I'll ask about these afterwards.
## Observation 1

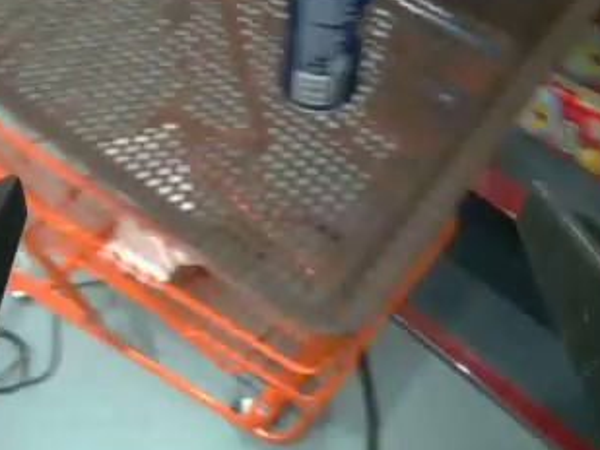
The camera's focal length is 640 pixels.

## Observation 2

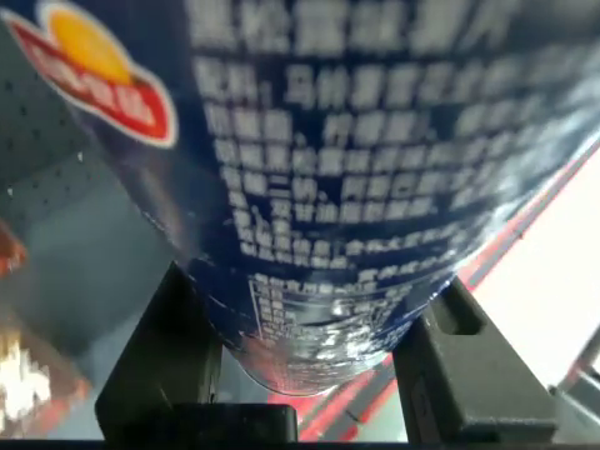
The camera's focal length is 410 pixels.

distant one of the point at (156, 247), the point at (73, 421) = point at (156, 247)
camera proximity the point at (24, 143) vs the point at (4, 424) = point at (4, 424)
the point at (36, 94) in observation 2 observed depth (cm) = 33.7
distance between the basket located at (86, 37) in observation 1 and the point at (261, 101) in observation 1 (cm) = 17.2
